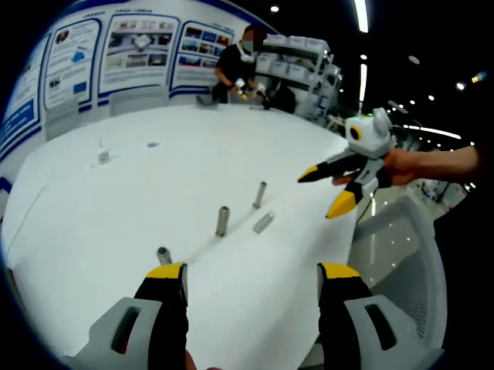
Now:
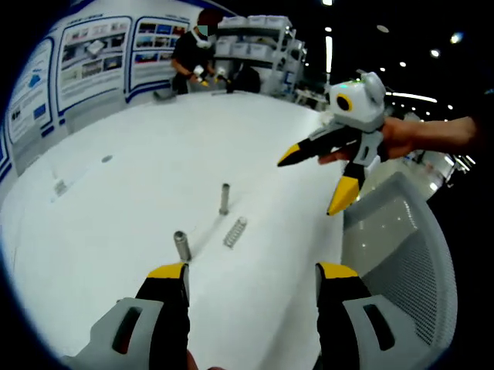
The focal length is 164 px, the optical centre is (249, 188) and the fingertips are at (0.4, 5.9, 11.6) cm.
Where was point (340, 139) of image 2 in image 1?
[352, 165]
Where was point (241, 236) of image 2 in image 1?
[267, 227]
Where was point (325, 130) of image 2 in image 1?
[340, 156]
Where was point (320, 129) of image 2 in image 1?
[337, 155]
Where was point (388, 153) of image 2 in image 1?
[391, 180]
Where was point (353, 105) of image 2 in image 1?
[362, 135]
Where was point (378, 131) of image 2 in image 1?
[381, 158]
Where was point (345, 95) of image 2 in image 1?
[356, 127]
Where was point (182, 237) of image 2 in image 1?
[227, 210]
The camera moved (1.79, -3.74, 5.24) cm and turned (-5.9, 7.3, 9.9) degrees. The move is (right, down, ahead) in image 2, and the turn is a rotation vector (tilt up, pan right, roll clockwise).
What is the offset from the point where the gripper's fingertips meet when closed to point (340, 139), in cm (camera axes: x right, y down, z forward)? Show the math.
Match in image 1: (352, 165)
Lens distortion: too large to triangulate
Depth ≈ 21.4 cm
Right of the camera ≈ 13.9 cm
Down from the camera ≈ -7.5 cm
Offset = (right, down, depth) - fingertips = (13.9, -7.5, 21.4) - (0.4, 5.9, 11.6) = (13.5, -13.4, 9.8) cm
Between the fingers? no
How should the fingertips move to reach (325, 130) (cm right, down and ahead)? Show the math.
Match in image 1: (340, 156)
Lens distortion: too large to triangulate
Depth ≈ 23.1 cm
Right of the camera ≈ 12.1 cm
Down from the camera ≈ -9.3 cm
Offset = (right, down, depth) - fingertips = (12.1, -9.3, 23.1) - (0.4, 5.9, 11.6) = (11.7, -15.2, 11.5) cm
Between the fingers? no
